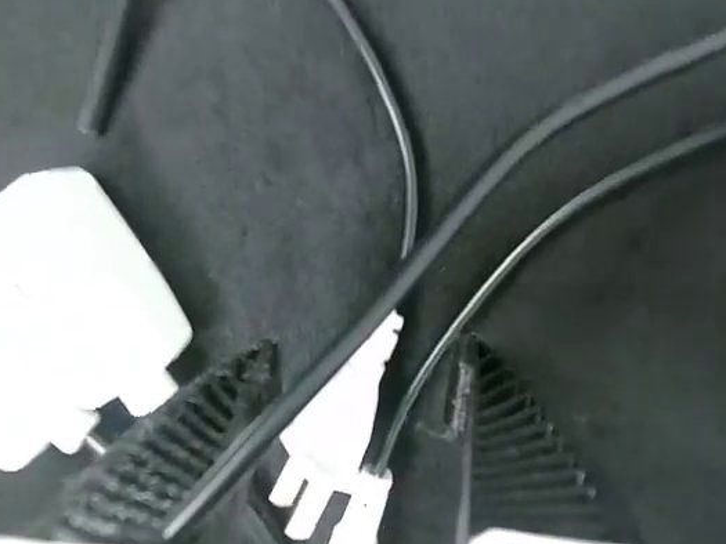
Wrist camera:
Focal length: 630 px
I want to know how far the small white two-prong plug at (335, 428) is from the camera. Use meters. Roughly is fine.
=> 0.14 m from the camera.
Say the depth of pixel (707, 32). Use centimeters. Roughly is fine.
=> It's roughly 12 cm from the lens.
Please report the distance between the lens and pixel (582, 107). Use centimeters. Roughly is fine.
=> Depth: 13 cm.
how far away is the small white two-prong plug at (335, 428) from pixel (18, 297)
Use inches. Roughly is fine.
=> I'd say 3 in.
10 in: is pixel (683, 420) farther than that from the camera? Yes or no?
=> No
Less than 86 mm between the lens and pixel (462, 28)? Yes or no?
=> No
